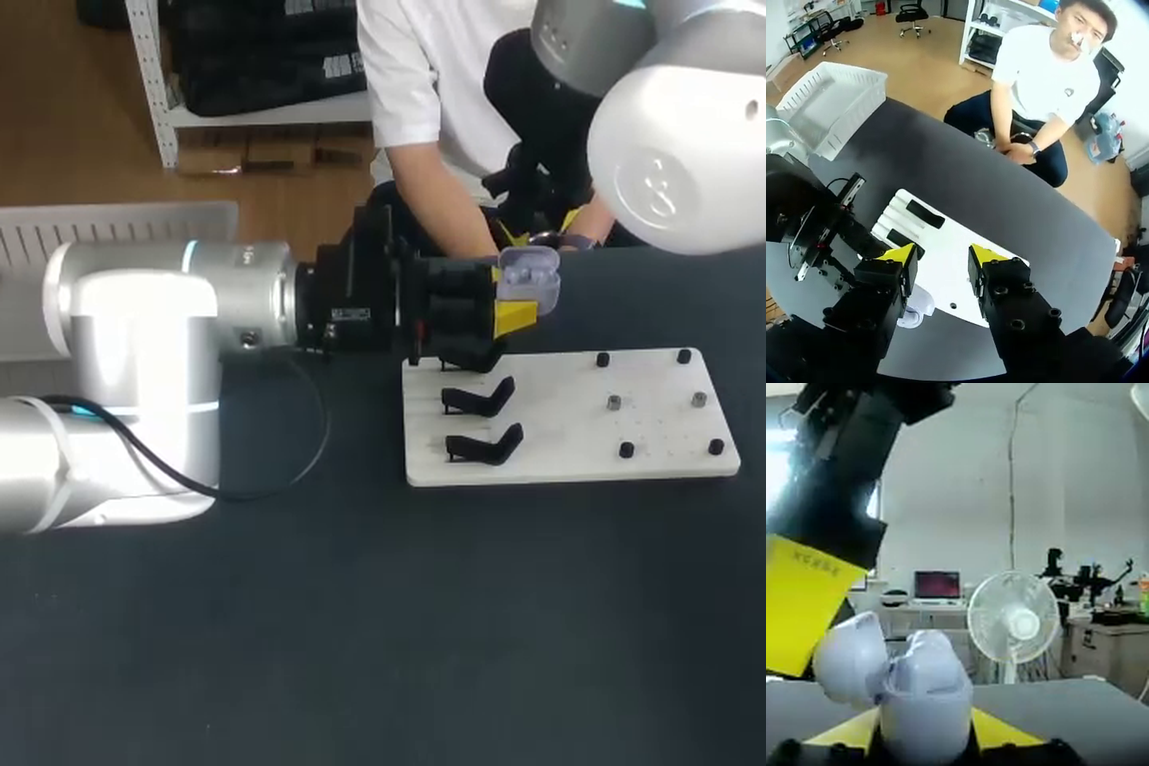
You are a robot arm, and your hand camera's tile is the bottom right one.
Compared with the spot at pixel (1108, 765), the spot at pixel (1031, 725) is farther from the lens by 13.0 centimeters.
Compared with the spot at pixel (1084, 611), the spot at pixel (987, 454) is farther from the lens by 102.4 centimeters.
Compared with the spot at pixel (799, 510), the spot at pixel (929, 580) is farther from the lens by 236.5 centimeters.
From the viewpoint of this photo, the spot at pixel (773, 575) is 8.4 centimeters away.
